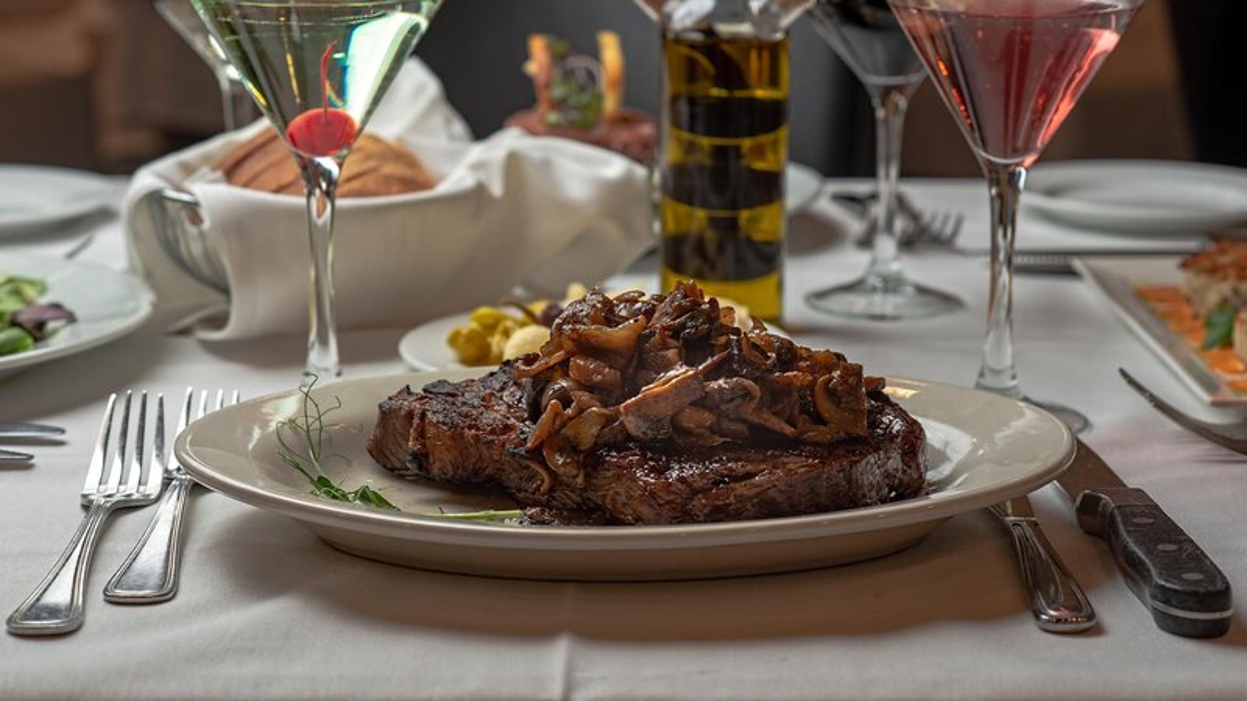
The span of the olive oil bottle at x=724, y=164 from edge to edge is 0.2ft.
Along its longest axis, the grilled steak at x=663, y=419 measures 0.7ft.
